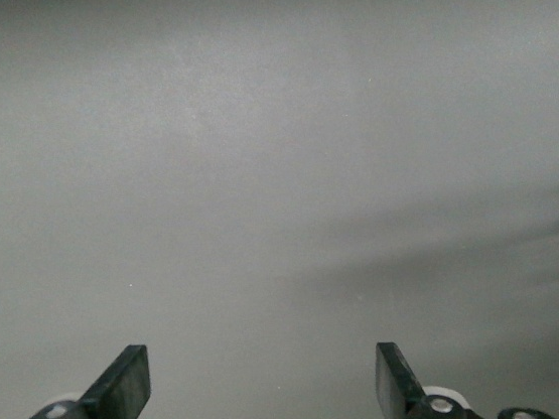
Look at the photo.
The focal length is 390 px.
What's the range from the camera to the surface at 547,202?

51.0 cm

Please tell me the depth of the surface at 193,61 as seen from the camera.

49.9 cm

distance camera the surface at 223,359

56.7 cm

